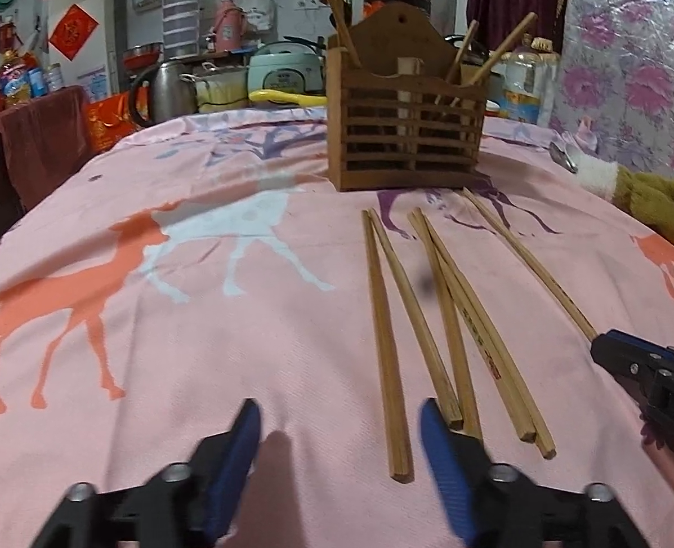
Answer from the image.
1. How far away does the surface at (464, 480) sit from the point where this was shot in m? Format: JSON
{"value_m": 0.067}
2. Give me the range from the camera to the surface at (531, 219). Use m. Format: JSON
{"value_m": 0.297}
3. Give me the depth of the surface at (267, 490). Use m. Format: JSON
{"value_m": 0.103}
4. How much deeper does the surface at (529, 121) sit in the image than the surface at (576, 330) in m? Format: JSON
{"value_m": 0.571}
5. How far does the surface at (586, 244) lie from the point of view of this shot in m? Format: JSON
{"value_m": 0.261}
